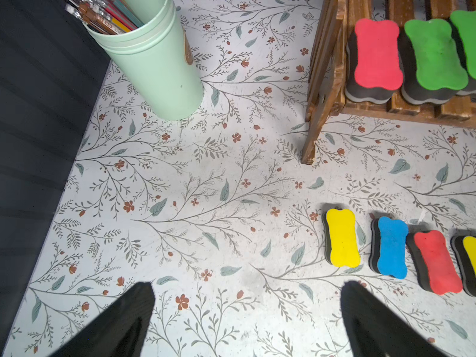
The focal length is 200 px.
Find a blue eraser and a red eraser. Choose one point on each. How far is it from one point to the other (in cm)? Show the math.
Blue eraser: at (393, 228), depth ≈ 26.8 cm
Red eraser: at (377, 71), depth ≈ 16.2 cm
Difference in the image plane ≈ 17.1 cm
Depth difference = 26.8 − 16.2 = 10.6 cm
Straight-line distance = √(difference in the image plane² + depth difference²) = √(17.1² + 10.6²) = 20.1 cm
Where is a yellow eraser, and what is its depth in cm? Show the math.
Position in the image: (344, 255)
Edge pixels: (329, 239), (355, 236)
Size in the image = √((355 − 329)² + (239 − 236)²) = 26 px
Physical size ≈ 3.5 cm
Distance = focal length × physical size ÷ size in the image = 200 × 3.5 ÷ 26 = 26.9 cm
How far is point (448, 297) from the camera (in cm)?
25.7
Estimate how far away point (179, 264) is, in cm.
29.7
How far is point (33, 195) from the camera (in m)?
0.325
